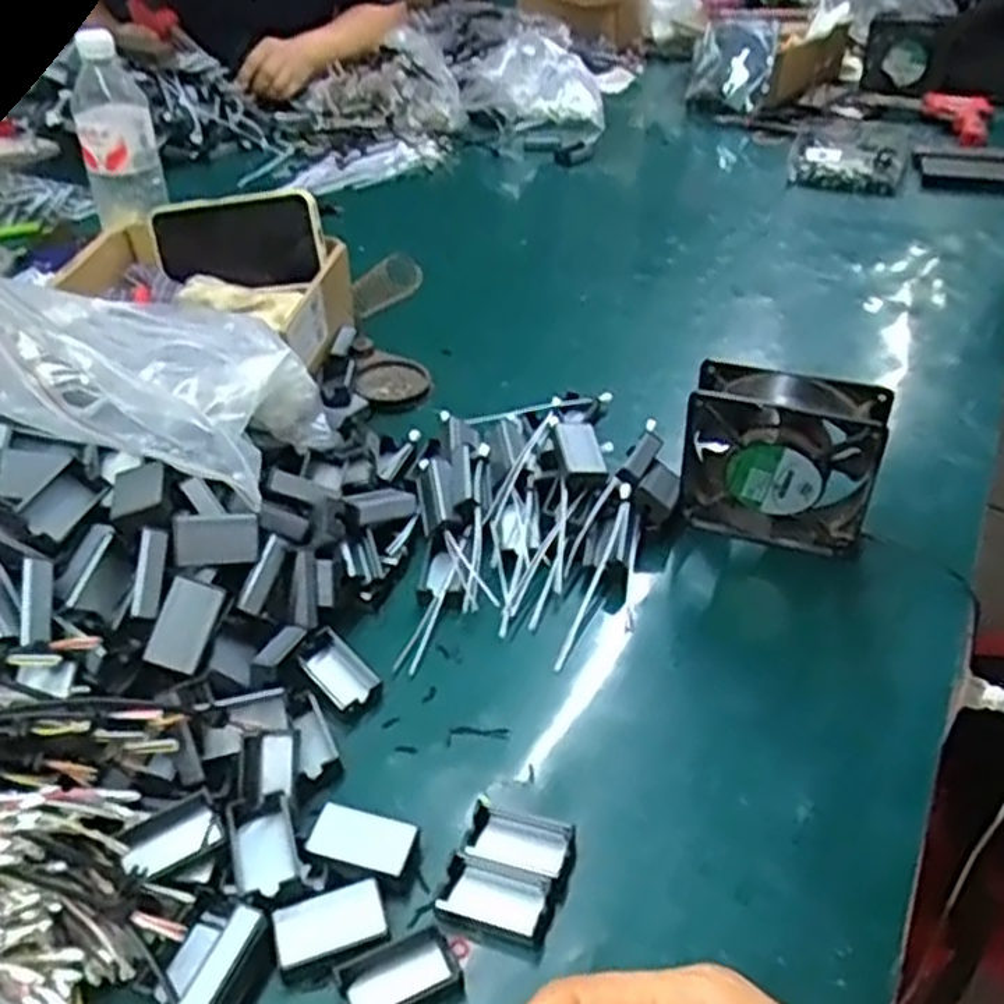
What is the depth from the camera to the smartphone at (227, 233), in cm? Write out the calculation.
Opposite edges: (156, 251), (322, 234)
Real span across the line of sight: about 14.2 cm
Span in the image = sqrt((322 - 156)^2 + (251 - 234)^2) = 167 px
Focal length: about 940 px
Distance from the camera = focal length * real span / span in the image = 940 * 14.2 / 167 = 79.9 cm
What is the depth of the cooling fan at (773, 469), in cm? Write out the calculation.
Opposite edges: (684, 441), (879, 472)
Real span across the line of sight: about 12.8 cm
Span in the image = sqrt((879 - 684)^2 + (472 - 441)^2) = 197 px
Distance from the camera = focal length * real span / span in the image = 940 * 12.8 / 197 = 61.1 cm
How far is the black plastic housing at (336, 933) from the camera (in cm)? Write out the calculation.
Opposite edges: (274, 945), (384, 906)
Real span across the line of sight: about 5.4 cm
Span in the image = sqrt((384 - 274)^2 + (945 - 906)^2) = 117 px
Distance from the camera = focal length * real span / span in the image = 940 * 5.4 / 117 = 43.4 cm
